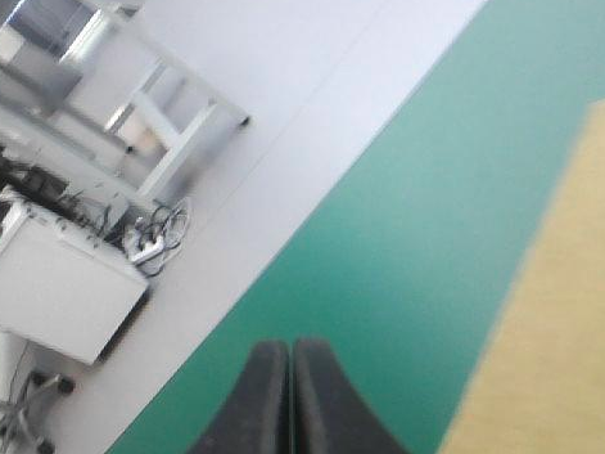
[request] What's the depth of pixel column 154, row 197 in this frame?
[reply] 273 centimeters
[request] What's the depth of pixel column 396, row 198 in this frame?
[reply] 63 centimeters
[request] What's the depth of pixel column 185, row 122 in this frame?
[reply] 298 centimeters
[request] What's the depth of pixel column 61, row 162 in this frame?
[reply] 257 centimeters
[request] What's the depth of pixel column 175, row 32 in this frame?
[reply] 373 centimeters
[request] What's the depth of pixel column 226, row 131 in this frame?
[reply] 274 centimeters
